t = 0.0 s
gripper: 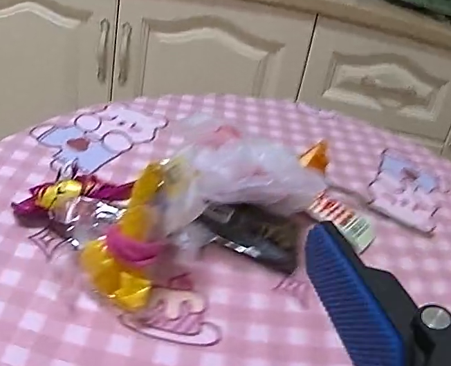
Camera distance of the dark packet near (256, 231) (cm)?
28
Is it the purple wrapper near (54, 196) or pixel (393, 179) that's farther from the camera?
pixel (393, 179)
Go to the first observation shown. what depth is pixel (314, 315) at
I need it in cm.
25
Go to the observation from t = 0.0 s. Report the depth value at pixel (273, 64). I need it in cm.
86
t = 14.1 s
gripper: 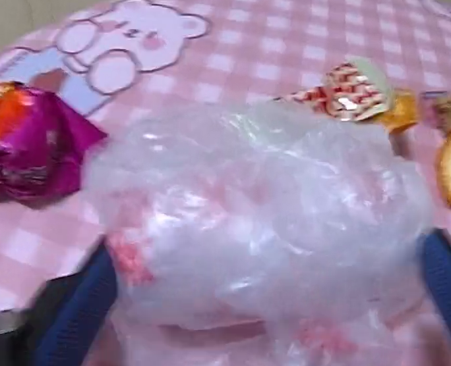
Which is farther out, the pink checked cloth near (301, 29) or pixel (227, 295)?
pink checked cloth near (301, 29)
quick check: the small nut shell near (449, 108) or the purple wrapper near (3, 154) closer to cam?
purple wrapper
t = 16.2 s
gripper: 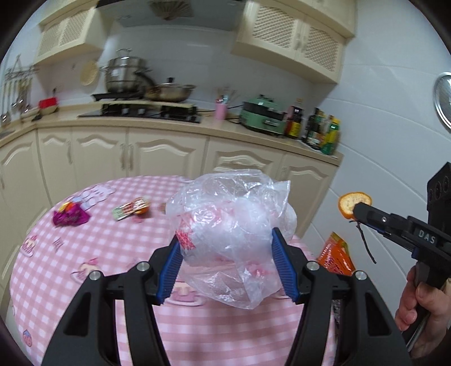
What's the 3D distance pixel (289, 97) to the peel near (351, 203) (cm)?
135
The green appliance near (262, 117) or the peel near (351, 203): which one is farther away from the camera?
green appliance
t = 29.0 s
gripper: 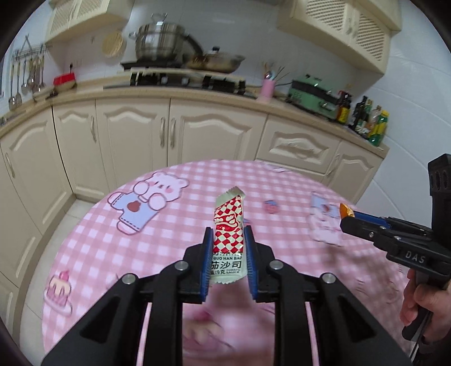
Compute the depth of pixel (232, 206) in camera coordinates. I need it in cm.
15
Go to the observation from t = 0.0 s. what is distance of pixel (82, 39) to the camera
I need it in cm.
83
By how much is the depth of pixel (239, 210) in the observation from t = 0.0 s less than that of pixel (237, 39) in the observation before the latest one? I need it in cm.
44
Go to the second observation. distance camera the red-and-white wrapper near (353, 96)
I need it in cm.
17
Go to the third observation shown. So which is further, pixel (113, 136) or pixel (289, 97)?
pixel (289, 97)
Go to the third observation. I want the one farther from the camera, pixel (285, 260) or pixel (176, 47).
pixel (176, 47)
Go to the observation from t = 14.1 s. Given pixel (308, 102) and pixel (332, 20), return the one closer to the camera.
pixel (308, 102)
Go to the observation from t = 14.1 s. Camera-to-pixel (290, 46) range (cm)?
21
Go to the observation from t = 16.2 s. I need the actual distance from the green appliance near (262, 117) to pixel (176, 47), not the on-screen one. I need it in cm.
87
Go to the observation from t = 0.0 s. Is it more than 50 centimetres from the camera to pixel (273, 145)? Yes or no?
No.
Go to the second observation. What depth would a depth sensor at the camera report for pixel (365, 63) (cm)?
19
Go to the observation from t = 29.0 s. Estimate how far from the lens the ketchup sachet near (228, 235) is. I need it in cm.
12
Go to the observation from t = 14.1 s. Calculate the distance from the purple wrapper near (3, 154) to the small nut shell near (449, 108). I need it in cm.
20
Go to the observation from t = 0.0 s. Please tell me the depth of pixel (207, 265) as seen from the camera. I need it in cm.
27
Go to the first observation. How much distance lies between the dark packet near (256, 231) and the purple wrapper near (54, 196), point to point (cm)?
13
